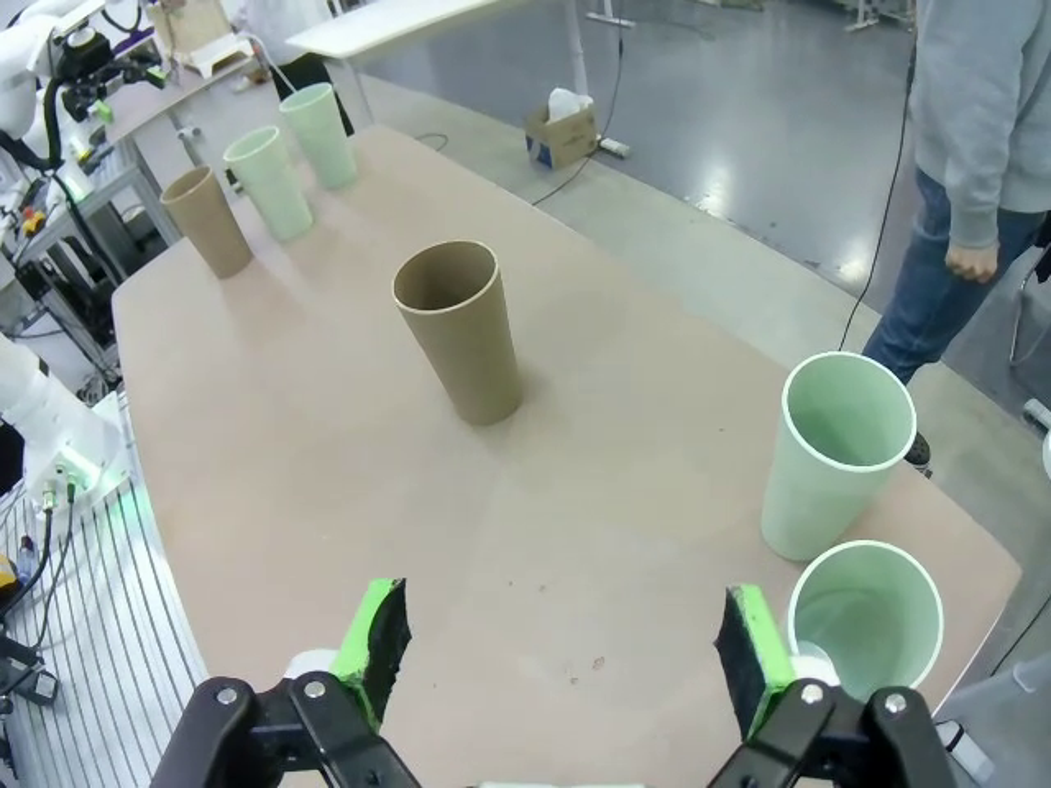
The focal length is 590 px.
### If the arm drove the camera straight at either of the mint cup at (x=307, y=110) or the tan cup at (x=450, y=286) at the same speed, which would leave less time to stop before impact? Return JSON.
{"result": "the tan cup"}

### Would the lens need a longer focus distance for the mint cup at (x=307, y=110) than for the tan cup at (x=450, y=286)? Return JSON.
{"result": "yes"}

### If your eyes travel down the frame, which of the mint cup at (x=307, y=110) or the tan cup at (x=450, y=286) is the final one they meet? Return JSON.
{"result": "the tan cup"}

